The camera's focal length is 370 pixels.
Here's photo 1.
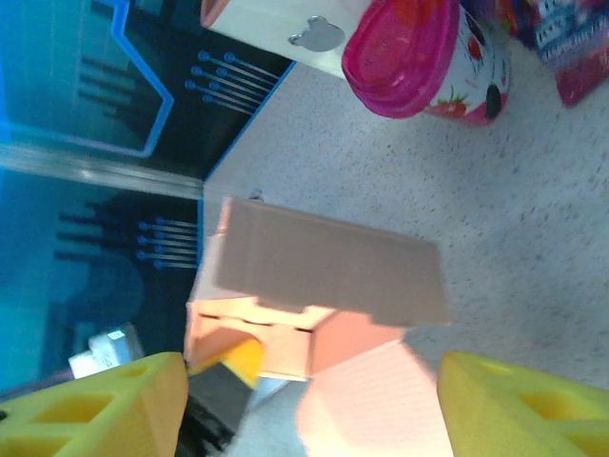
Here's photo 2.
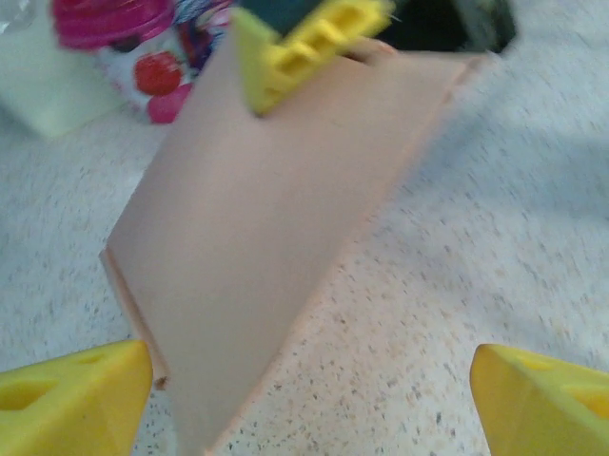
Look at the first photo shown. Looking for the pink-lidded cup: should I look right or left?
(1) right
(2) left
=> 1
